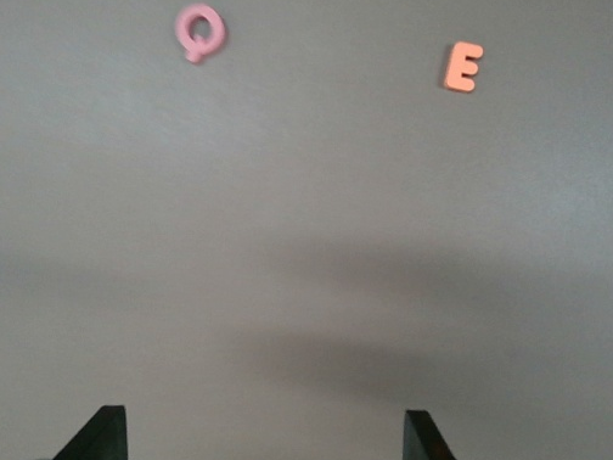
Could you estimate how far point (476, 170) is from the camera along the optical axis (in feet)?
1.169

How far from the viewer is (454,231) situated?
1.183 feet

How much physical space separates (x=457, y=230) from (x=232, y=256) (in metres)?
0.172

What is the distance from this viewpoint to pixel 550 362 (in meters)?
0.372

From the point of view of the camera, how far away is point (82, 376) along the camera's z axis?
0.367m

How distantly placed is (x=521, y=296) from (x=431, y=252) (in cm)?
7.9

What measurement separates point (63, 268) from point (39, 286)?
0.082 ft

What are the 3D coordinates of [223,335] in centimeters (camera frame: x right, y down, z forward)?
(-6.6, 8.3, 36.5)

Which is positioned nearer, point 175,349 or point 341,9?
point 341,9

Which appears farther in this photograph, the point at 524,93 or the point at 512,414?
the point at 512,414

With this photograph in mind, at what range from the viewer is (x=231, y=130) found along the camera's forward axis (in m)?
0.350

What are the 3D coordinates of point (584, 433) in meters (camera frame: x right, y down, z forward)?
(0.227, 0.166, 0.378)

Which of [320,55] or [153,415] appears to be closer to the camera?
[320,55]

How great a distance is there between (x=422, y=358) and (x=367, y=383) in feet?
0.157

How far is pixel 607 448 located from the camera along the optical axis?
38.0 centimetres

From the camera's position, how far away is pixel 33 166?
13.79 inches

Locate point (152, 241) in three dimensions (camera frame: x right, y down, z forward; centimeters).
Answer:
(-11.8, 0.9, 35.7)

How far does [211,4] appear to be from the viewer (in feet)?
1.122

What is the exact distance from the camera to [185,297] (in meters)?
0.362

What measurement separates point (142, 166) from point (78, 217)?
0.210 feet

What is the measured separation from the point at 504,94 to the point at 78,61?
311 millimetres
